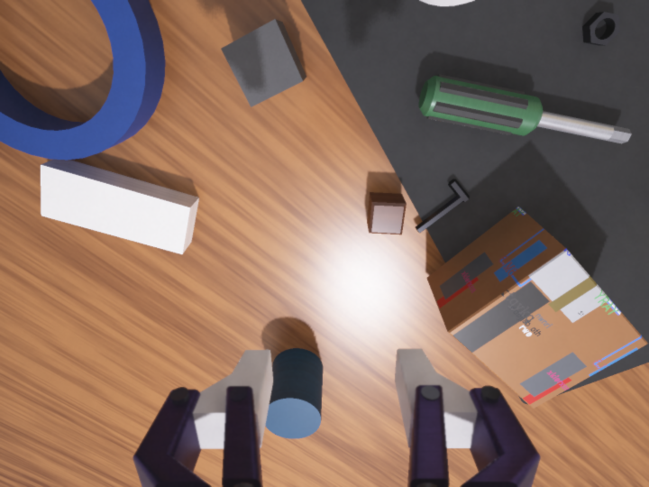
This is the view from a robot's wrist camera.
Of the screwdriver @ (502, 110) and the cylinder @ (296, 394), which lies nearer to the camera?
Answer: the screwdriver
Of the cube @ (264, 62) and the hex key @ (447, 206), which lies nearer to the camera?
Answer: the cube
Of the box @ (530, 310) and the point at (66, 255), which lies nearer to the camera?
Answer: the box @ (530, 310)
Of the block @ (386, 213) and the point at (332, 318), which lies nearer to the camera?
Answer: the block @ (386, 213)
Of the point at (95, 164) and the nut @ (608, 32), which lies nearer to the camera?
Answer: the nut @ (608, 32)
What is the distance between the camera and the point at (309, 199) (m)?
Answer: 0.238 m
